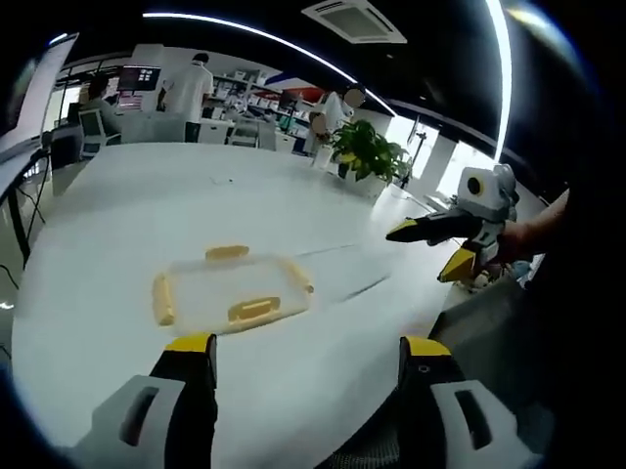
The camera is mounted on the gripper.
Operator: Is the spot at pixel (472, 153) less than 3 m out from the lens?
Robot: no
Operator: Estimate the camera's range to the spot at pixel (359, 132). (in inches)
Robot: 31.5
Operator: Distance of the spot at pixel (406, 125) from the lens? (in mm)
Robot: 4889
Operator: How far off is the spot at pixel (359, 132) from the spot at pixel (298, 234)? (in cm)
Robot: 64.9
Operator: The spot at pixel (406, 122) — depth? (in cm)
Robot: 487.1
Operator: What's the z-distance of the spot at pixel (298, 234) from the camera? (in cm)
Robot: 41.3
